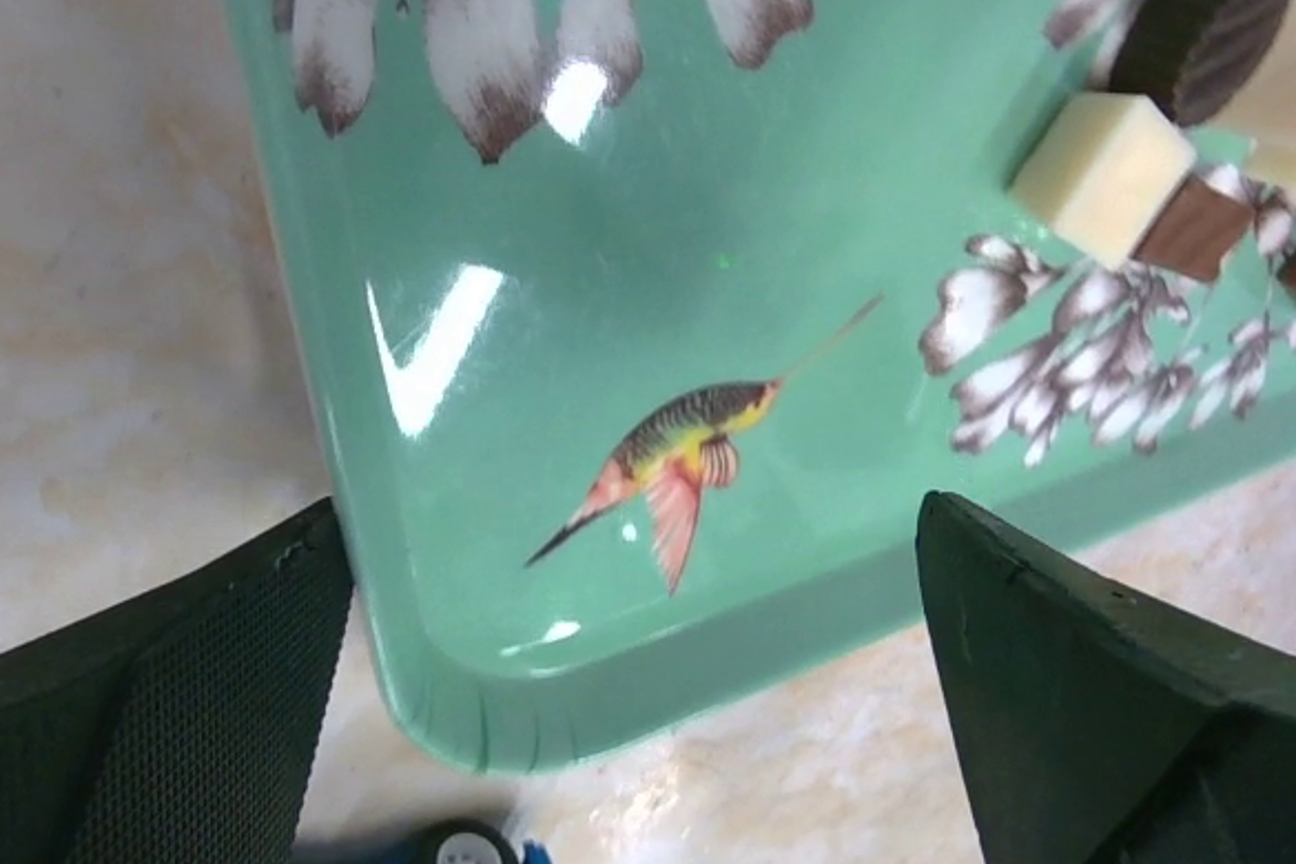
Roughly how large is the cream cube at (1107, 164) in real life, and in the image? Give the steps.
Real span: about 2.7 cm
Edge pixels: (1056, 235), (1151, 104)
Span in the image = sqrt((1151 - 1056)^2 + (235 - 104)^2) = 162 px
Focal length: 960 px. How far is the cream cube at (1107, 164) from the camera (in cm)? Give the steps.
Depth = focal length * real span / span in the image = 960 * 2.7 / 162 = 16.0 cm
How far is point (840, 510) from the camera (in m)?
0.220
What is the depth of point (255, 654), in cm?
10.8
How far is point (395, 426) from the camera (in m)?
0.154
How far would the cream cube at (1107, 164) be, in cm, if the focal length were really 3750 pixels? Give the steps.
Depth = focal length * real span / span in the image = 3750 * 2.7 / 162 = 62.5 cm
